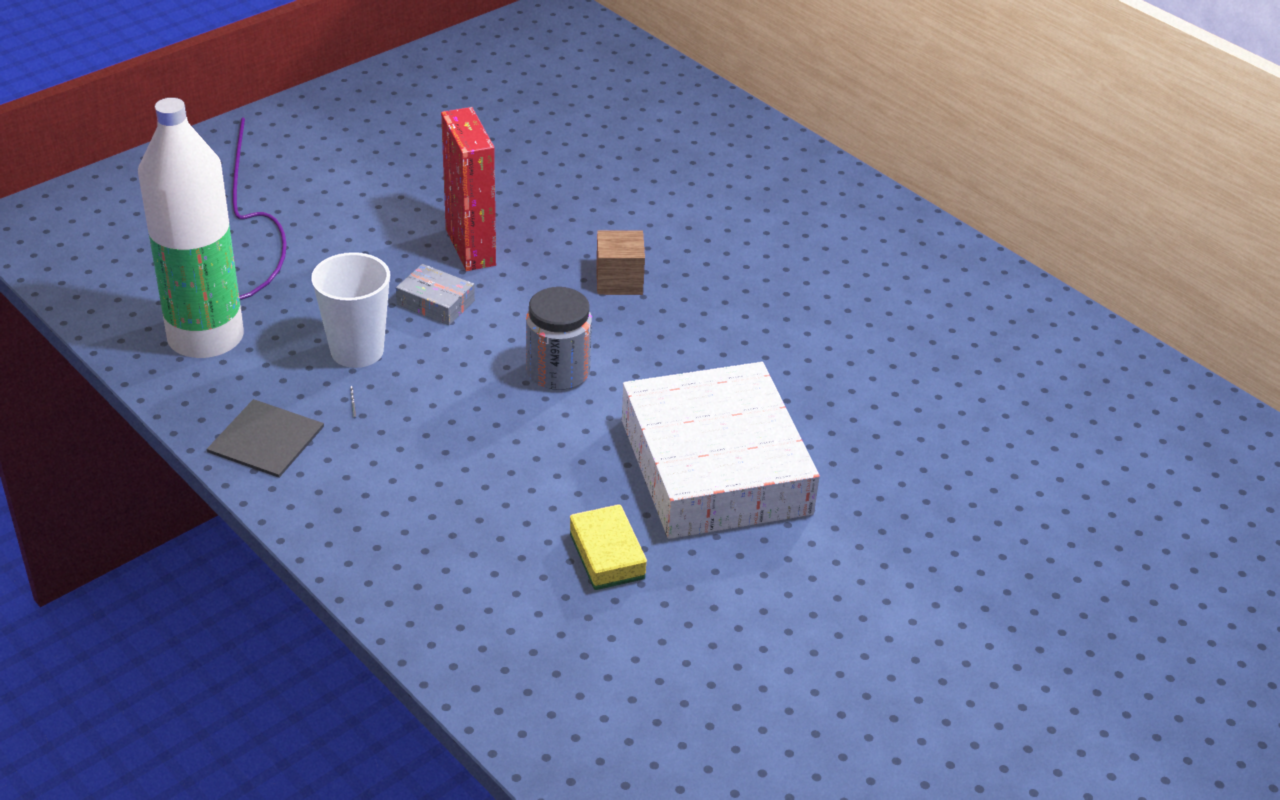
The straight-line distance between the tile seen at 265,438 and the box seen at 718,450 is 50 cm.
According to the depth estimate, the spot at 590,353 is 203 cm from the camera.
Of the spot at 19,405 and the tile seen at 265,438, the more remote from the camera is the spot at 19,405.
